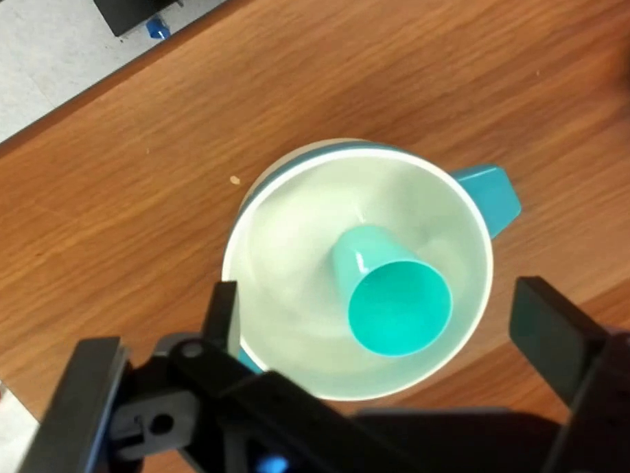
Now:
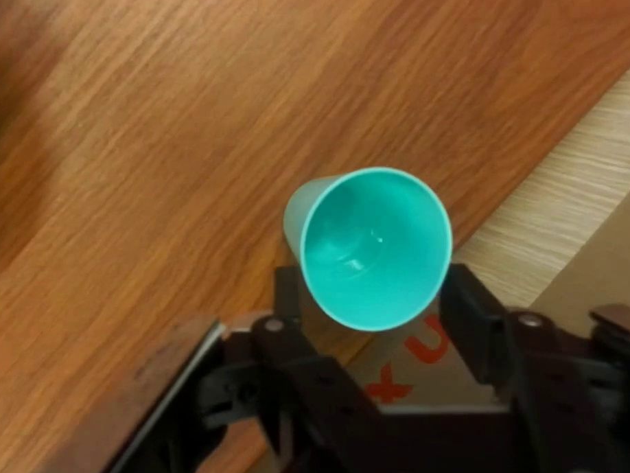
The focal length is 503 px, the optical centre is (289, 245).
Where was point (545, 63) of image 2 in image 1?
out of view
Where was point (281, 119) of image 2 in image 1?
[604, 290]
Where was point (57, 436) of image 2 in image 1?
hidden
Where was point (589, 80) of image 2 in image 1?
out of view
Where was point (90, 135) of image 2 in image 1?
hidden
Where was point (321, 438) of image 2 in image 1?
on the gripper
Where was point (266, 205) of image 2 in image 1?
hidden
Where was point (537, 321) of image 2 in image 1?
on the gripper
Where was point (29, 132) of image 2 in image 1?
hidden
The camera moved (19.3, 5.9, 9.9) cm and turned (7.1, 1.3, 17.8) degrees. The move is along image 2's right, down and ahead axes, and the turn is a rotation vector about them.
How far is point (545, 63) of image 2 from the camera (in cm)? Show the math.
Same point in image 1: out of view, so can't triangulate
Estimated depth ~ 22.1 cm
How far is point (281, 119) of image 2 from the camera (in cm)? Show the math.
Same point in image 1: (604, 290)
Lens distortion: small
Without the rotation = (604, 290) rotated by (-7.1, -1.3, -17.8) degrees = (599, 255)
Parallax in x = 599 - 281 = 318 px
Pixels from centre = 599 - 289 = 310 px
Depth = (focal length * move right - pixels from centre * move ahead) / parallax = (503 * 19.3 - 310 * 9.9) / 318 = (9707.9 - 3069) / 318 = 6638.9 / 318 = 20.9 cm
